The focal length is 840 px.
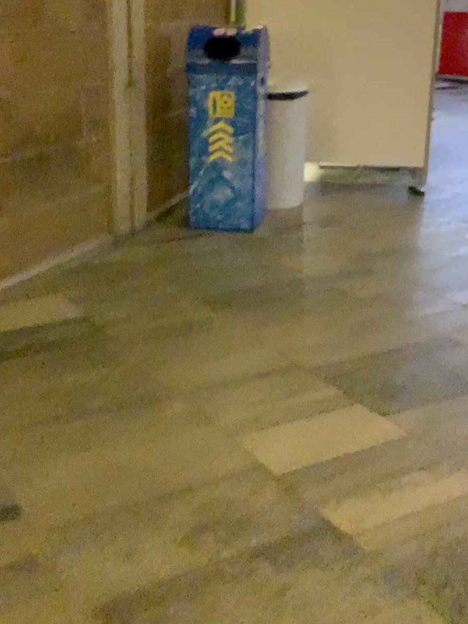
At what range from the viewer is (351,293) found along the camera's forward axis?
11.5 ft

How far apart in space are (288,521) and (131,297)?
63.6 inches

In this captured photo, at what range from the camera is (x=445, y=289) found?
355 centimetres

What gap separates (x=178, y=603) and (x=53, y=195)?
2.34 m

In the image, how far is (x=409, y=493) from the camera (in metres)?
2.12

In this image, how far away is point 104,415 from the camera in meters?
2.47

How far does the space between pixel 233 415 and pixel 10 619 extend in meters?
0.97

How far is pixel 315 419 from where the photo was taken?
2.48 meters

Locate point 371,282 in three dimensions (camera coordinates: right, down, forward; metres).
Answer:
(0.58, -0.13, 3.64)

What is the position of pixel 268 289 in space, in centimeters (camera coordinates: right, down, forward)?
(14, -9, 353)

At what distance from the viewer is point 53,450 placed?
2.27 m

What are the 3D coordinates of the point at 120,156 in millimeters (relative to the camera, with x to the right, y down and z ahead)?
(-568, -774, 4109)

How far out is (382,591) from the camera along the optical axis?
178cm

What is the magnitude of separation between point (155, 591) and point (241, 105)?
2978mm

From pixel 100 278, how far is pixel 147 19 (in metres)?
1.48

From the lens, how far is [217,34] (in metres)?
4.27

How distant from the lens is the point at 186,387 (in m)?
2.65
